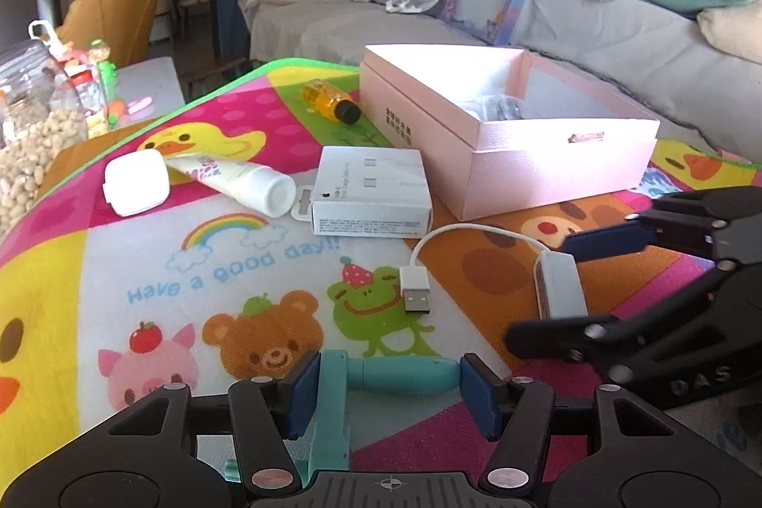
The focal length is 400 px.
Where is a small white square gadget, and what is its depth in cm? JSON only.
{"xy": [137, 177], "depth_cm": 22.1}
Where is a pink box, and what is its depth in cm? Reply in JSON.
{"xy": [588, 141], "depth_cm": 24.4}
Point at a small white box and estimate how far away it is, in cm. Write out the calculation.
Location: (368, 192)
Opposite edges: (313, 190), (429, 193)
Apparent span = sqrt((429 - 313)^2 + (193 - 190)^2) = 116 px
Real span ≈ 6.7 cm
Depth = focal length * real span / apparent span = 400 * 6.7 / 116 = 23.1 cm
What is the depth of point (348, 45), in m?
0.981
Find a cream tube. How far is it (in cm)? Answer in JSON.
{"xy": [256, 187], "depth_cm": 22.5}
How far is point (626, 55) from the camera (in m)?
0.814
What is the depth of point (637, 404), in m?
0.076
